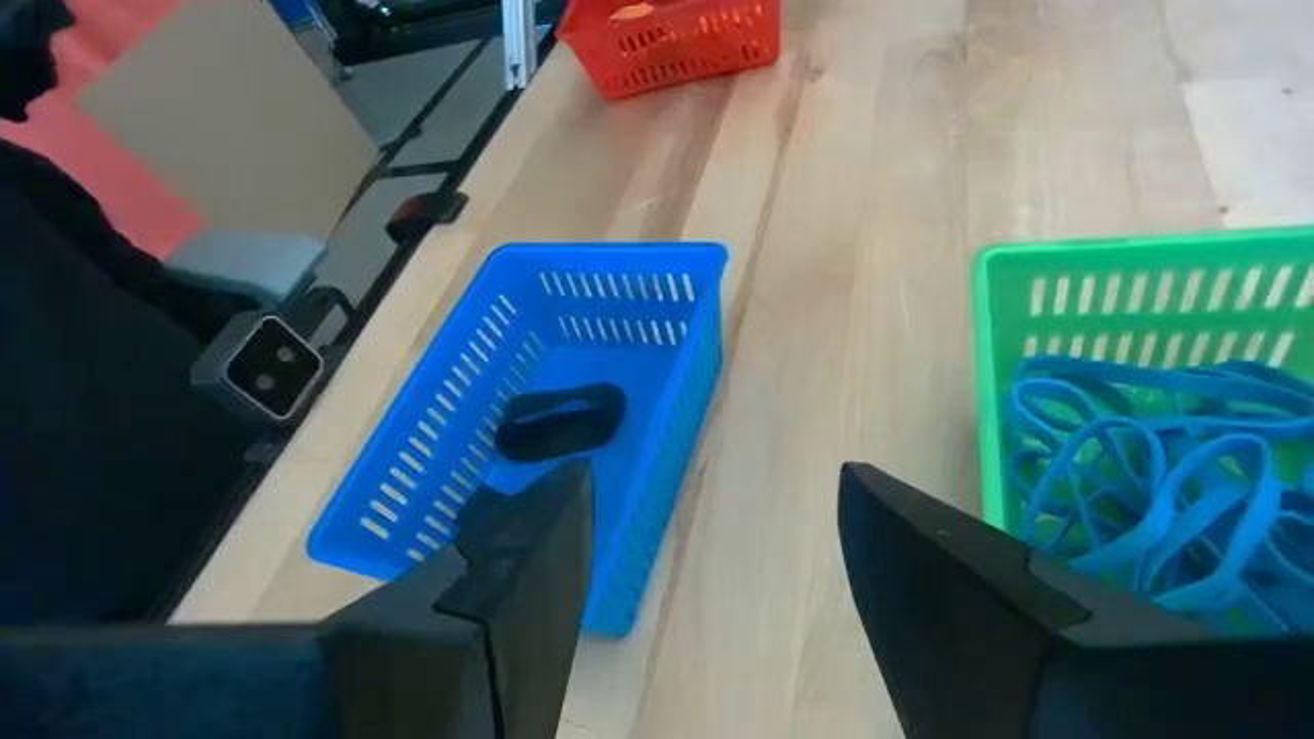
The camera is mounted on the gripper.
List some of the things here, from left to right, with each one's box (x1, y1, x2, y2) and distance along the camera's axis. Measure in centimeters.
1. blue plastic basket: [308, 242, 727, 636]; 29.6 cm
2. black oval object: [495, 384, 626, 462]; 28.0 cm
3. green plastic basket: [973, 228, 1314, 534]; 20.3 cm

